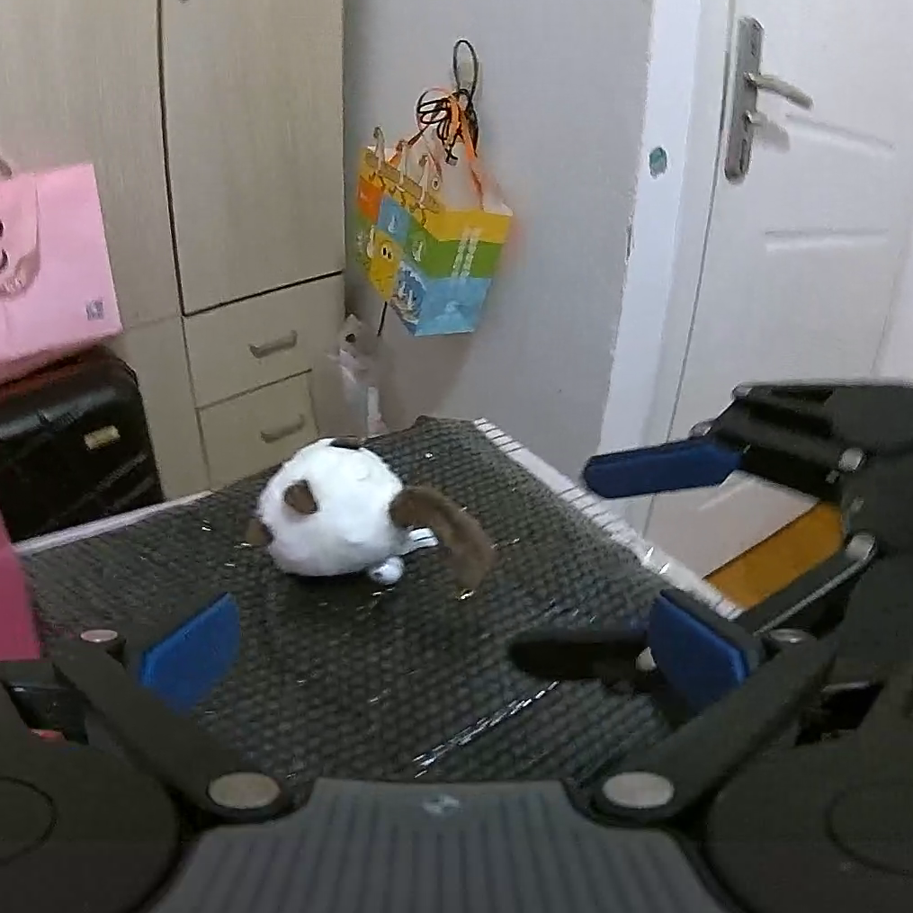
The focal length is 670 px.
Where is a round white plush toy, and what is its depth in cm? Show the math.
Pixel: (330, 519)
Edge pixels: (368, 575), (380, 457)
Size in pixels = sqrt((380 - 368)**2 + (575 - 457)**2) = 119 px
Real size ~ 6.1 cm
Distance from the camera = focal length * real size / size in pixels = 670 * 6.1 / 119 = 34.3 cm
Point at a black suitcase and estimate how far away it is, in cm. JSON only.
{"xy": [69, 443], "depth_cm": 80.5}
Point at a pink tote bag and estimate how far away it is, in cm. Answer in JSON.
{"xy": [6, 272], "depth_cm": 74.6}
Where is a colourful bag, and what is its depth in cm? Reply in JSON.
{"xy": [438, 245], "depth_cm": 85.7}
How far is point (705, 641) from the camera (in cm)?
10.8
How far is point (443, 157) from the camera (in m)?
0.901
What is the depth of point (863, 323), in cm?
120.9
